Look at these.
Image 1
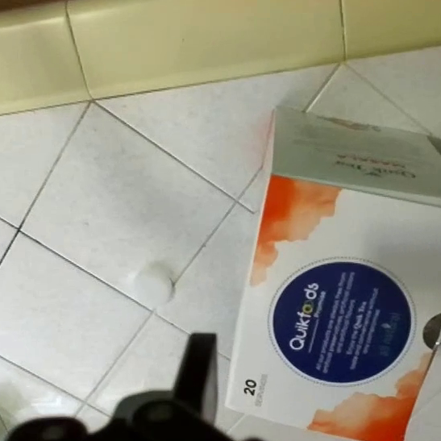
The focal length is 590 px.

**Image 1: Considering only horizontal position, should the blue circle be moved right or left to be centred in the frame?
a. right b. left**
b.

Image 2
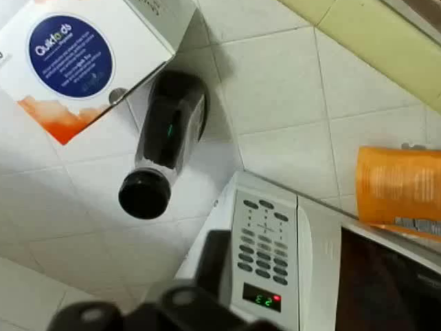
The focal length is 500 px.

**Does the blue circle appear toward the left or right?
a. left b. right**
a.

